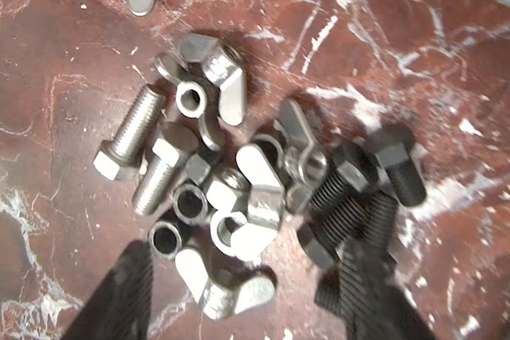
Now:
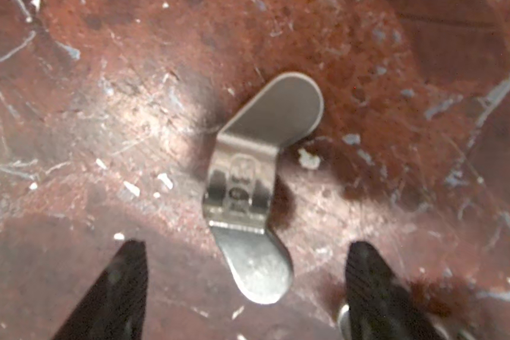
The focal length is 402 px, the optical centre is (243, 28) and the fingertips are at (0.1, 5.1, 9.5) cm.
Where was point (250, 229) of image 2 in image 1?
out of view
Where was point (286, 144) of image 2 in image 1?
out of view
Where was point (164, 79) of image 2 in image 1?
out of view
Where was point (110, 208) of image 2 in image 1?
out of view
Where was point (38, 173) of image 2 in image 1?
out of view
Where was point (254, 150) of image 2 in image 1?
out of view
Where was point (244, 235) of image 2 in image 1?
out of view
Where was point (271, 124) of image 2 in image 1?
out of view
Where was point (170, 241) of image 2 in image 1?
[107, 8]
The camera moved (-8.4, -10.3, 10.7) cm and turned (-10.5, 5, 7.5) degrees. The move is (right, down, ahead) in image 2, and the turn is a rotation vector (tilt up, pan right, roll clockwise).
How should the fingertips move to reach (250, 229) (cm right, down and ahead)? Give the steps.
Same point in image 1: out of view, so can't triangulate
Depth ≈ 9.9 cm
Right of the camera ≈ 0.2 cm
Down from the camera ≈ 4.6 cm
From the fingertips = (right, down, depth) − fingertips = (0.2, 4.6, 9.9) − (0.1, 5.1, 9.5) = (0.1, -0.5, 0.4) cm
Between the fingers? maybe
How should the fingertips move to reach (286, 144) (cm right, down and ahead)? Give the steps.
Same point in image 1: out of view, so can't triangulate
Depth ≈ 10.2 cm
Right of the camera ≈ 1.1 cm
Down from the camera ≈ 2.7 cm
From the fingertips = (right, down, depth) − fingertips = (1.1, 2.7, 10.2) − (0.1, 5.1, 9.5) = (1.0, -2.4, 0.7) cm
Between the fingers? no
